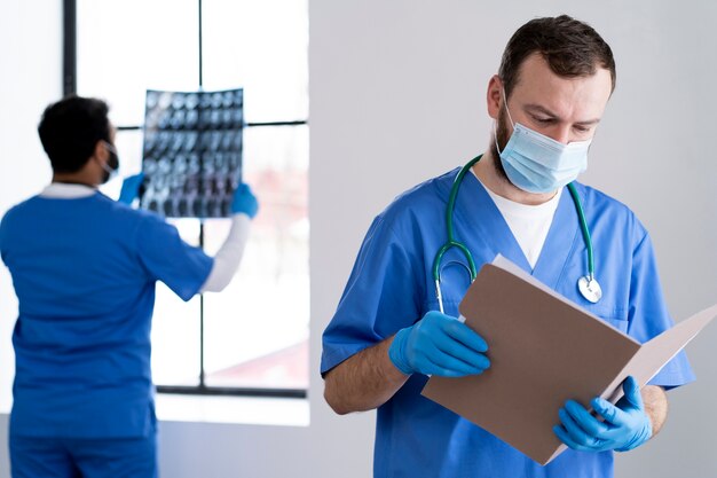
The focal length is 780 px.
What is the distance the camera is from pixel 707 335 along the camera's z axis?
1890 mm

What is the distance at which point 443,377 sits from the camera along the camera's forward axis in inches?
41.5

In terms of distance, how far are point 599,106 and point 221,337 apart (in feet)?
5.95

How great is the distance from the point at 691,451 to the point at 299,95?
158 centimetres

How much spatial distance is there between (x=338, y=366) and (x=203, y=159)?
1.22 m

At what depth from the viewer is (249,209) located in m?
2.08

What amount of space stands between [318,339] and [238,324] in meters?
0.61

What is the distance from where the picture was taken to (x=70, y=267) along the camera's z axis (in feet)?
5.81

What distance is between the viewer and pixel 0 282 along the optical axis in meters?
2.60

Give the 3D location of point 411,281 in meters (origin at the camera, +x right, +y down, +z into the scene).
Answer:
(0.08, 0.07, 1.22)

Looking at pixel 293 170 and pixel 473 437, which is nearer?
pixel 473 437

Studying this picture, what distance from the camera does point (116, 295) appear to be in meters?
1.79

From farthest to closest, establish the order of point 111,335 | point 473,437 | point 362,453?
point 362,453
point 111,335
point 473,437

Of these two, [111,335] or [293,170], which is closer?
[111,335]

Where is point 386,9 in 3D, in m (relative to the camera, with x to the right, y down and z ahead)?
(0.08, -0.62, 2.12)

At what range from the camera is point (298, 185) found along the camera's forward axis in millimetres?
2664

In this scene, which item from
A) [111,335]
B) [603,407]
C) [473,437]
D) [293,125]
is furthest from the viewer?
[293,125]

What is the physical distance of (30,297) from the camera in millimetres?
1812

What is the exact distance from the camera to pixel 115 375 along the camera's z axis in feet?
5.96

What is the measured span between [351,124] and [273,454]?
3.18 ft

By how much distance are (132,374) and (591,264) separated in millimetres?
1131

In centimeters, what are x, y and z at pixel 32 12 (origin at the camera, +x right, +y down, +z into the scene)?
(-113, -78, 269)

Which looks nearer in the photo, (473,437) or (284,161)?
(473,437)
